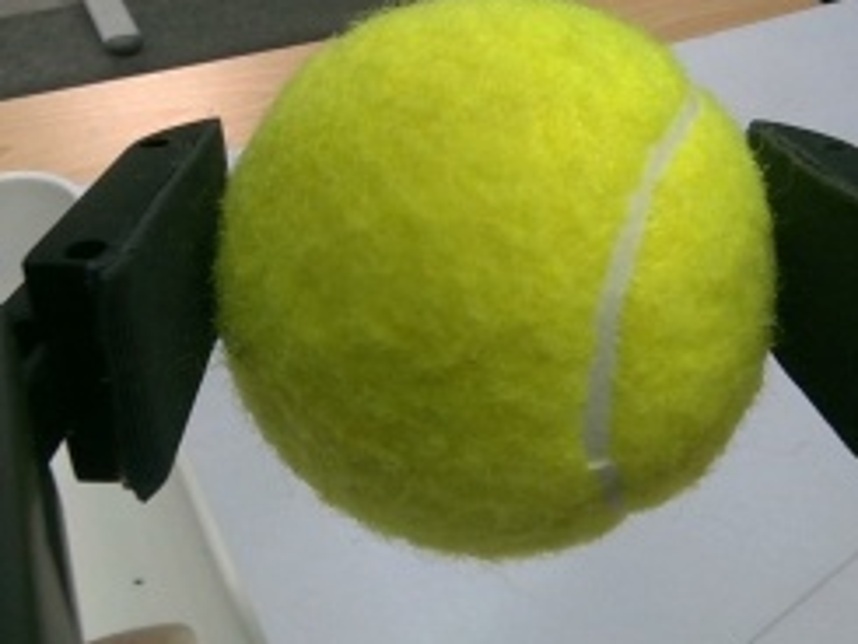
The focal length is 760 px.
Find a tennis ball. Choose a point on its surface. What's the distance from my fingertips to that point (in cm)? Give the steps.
Where the fingertips would meet: pixel (467, 205), depth ≈ 10.8 cm
Tennis ball: pixel (499, 246), depth ≈ 7.5 cm
Ahead = object depth - fingertip depth = 7.5 - 10.8 = -3.3 cm
Right of the fingertips ≈ 0.2 cm
Down from the fingertips ≈ 0.5 cm
Straight-line distance = √(ahead² + right² + down²) = √((-3.3)² + 0.2² + 0.5²) = 3.3 cm
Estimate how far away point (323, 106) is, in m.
0.086
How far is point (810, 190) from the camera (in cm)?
9.5
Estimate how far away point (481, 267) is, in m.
0.075
